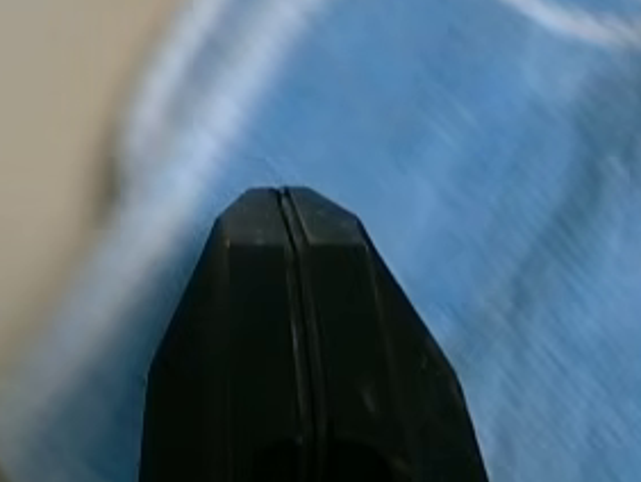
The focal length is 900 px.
Checking the spot at pixel (x=228, y=433) against the spot at pixel (x=626, y=217), the farther from the camera turns out to be the spot at pixel (x=626, y=217).
Relative to the spot at pixel (x=444, y=471), the spot at pixel (x=514, y=399) is further back by 4 inches.
The range from the camera to the spot at pixel (x=192, y=219) is 7 inches.
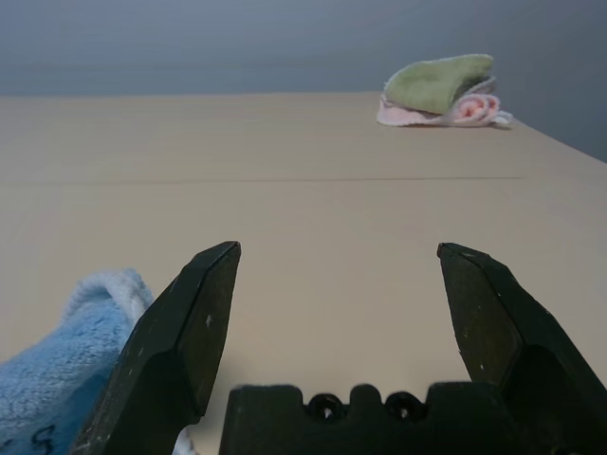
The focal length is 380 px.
Checking the spot at pixel (x=105, y=269) against the spot at pixel (x=207, y=230), the farther from the camera turns out to be the spot at pixel (x=207, y=230).
Relative to the spot at pixel (x=445, y=308), the spot at pixel (x=53, y=26) is further back by 27 inches.
The range from the camera to the spot at pixel (x=251, y=344) is 8 inches.
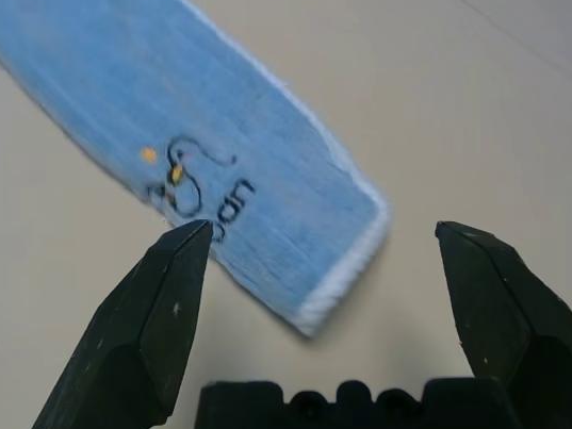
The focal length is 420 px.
Checking the spot at pixel (x=93, y=204) against the spot at pixel (x=268, y=37), the farther from the camera turns out to be the spot at pixel (x=268, y=37).
Relative to the spot at pixel (x=164, y=257), the spot at pixel (x=418, y=98) is further back by 8 inches.
The range from the camera to the spot at pixel (x=492, y=345) is 4 inches.
